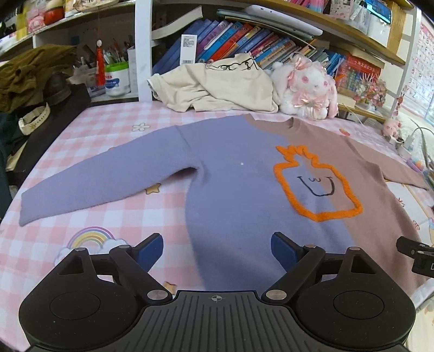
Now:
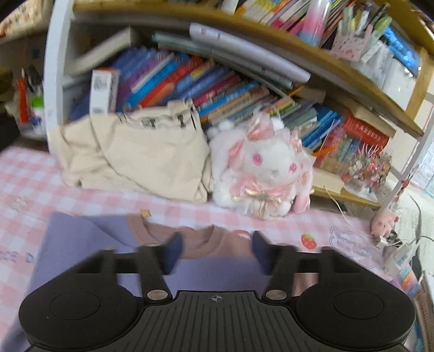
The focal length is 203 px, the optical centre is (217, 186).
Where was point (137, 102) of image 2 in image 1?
[209, 57]
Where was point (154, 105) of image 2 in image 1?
[223, 58]
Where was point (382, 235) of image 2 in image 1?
[392, 135]
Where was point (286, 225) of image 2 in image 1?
[327, 123]
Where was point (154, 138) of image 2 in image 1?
[234, 76]
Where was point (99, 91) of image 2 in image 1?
[188, 48]
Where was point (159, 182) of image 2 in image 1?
[247, 101]
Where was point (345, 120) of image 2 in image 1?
[347, 58]
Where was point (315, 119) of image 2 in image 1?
[327, 59]
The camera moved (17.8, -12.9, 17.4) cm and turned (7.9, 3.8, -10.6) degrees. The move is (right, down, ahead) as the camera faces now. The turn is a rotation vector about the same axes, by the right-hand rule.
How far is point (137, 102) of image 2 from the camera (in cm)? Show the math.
In image 1: (209, 57)
Lens distortion: too large to triangulate
Estimated depth ~ 38.4 cm
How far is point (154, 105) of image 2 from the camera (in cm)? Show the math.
In image 1: (223, 58)
Lens distortion: too large to triangulate
Estimated depth ~ 38.5 cm
